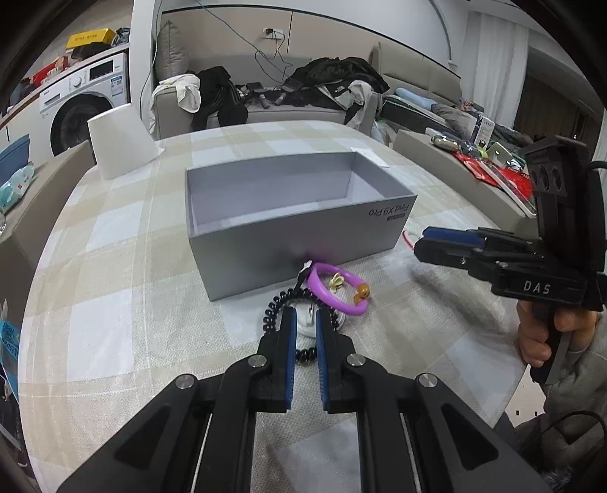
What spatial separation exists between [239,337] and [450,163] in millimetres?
478

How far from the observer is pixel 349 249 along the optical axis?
0.192 metres

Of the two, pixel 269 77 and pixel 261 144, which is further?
pixel 269 77

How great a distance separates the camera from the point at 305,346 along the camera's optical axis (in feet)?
0.479

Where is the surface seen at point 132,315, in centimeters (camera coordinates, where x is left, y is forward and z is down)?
(13.2, 14.2, 4.4)

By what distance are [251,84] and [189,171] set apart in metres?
1.260

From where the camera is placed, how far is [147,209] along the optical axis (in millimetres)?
234

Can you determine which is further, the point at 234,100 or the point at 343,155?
the point at 234,100

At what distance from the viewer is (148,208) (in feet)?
0.772

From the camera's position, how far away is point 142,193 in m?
0.257

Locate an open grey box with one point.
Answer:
[296, 212]

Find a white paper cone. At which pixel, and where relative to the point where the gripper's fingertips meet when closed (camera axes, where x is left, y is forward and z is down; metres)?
(118, 140), offset (0.307, 0.128, -0.230)

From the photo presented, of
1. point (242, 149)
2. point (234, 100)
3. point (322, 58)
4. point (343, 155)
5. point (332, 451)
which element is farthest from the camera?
point (322, 58)

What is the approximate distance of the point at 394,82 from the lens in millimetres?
1730

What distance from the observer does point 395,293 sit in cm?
18.7

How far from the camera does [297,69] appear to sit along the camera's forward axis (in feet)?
4.376

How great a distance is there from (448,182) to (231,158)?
41.3cm

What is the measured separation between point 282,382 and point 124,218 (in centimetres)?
27.2

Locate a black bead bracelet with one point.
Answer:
(273, 307)

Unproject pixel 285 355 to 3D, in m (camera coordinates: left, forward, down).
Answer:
(0.007, 0.084, 0.037)
